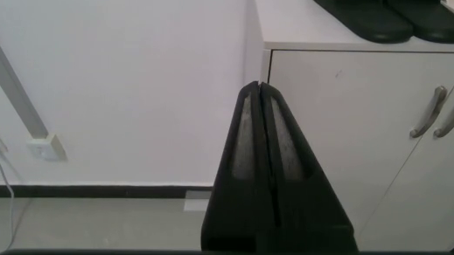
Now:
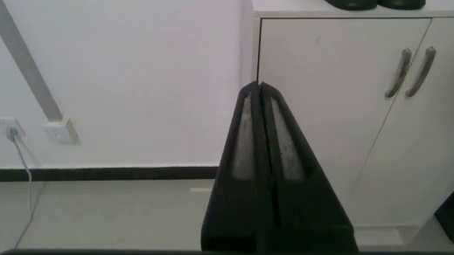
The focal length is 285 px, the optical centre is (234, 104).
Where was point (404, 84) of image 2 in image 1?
[435, 123]
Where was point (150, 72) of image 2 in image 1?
[144, 89]
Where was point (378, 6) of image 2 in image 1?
[412, 38]
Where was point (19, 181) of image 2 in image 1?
[1, 197]
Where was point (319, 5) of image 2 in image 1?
[341, 35]
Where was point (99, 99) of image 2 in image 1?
[87, 115]
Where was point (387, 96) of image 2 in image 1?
[412, 136]
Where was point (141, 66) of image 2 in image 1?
[133, 83]
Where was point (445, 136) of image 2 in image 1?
out of view
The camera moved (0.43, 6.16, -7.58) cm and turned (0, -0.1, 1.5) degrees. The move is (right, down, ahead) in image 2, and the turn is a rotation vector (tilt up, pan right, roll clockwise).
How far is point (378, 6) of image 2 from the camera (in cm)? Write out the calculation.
Same point in image 1: (412, 38)
Lens distortion: small
With the camera's turn undone = (412, 38) rotated by (0, 0.1, -1.5) degrees = (411, 33)
Parallax in x = 411 - 378 = 33 px
Pixels from centre = 411 - 234 = 177 px
Depth = (focal length · move right - pixels from centre · move ahead) / parallax = (285 · 0.43 - 177 · (-7.58)) / 33 = (122.55 - (-1341.66)) / 33 = 1464.21 / 33 = 44.4 cm
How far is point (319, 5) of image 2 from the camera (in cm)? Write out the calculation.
Same point in image 1: (341, 35)
Lens distortion: small
With the camera's turn undone = (341, 35) rotated by (0, 0.1, -1.5) degrees = (340, 32)
Parallax in y = 32 - 5 = 27 px
Pixels from centre = 32 - 104 = -72 px
Depth = (focal length · move down - pixels from centre · move ahead) / parallax = (285 · 6.16 - (-72) · (-7.58)) / 27 = (1755.6 - 545.76) / 27 = 1209.84 / 27 = 44.8 cm
